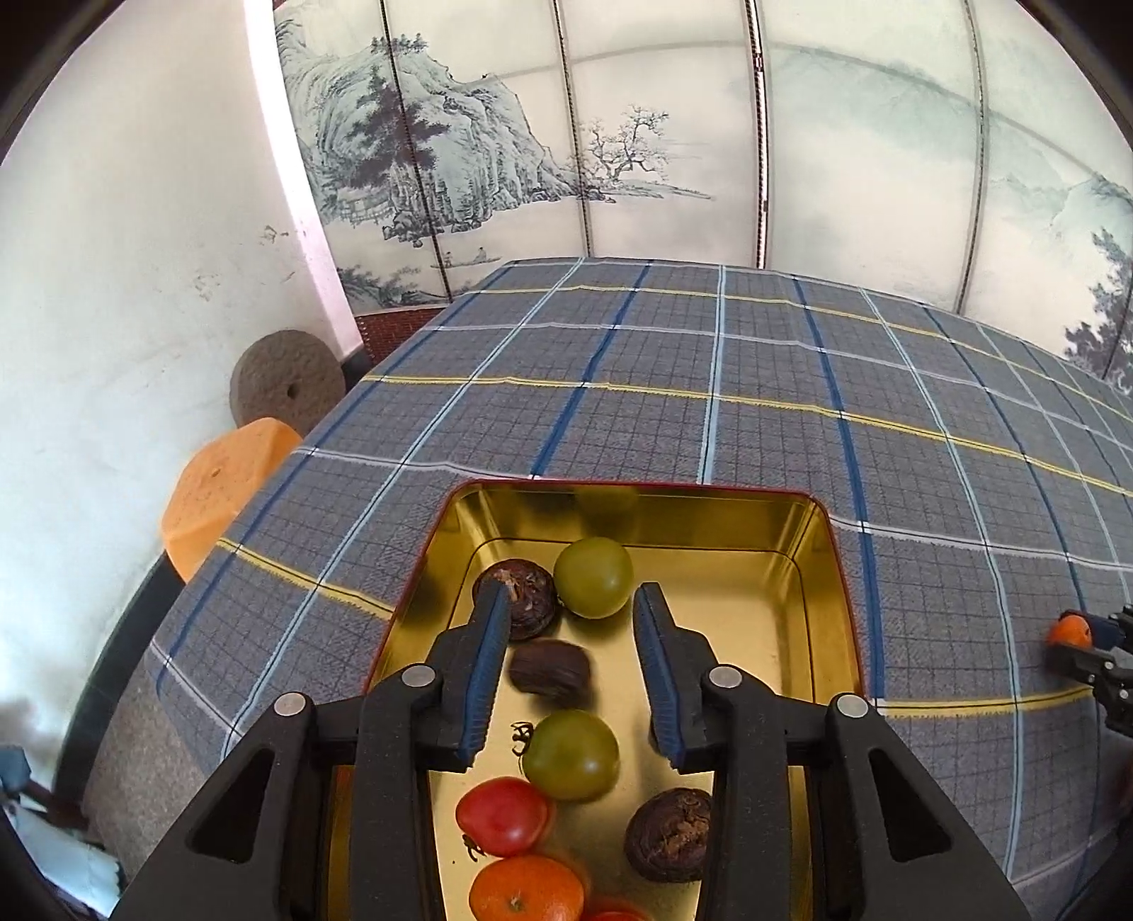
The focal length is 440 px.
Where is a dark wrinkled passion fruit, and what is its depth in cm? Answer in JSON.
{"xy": [552, 669], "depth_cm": 15.1}
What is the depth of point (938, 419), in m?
0.265
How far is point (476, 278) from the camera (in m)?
1.216
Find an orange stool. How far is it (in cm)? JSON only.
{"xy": [234, 465], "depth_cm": 61.9}
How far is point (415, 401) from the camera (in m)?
0.355
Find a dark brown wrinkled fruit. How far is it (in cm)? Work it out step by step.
Pixel: (532, 599)
Edges: (491, 566), (548, 626)
Size in the image = √((548 − 491)² + (626 − 566)²) = 83 px
Physical size ≈ 3.7 cm
Depth = focal length × physical size ÷ size in the image = 440 × 3.7 ÷ 83 = 19.6 cm
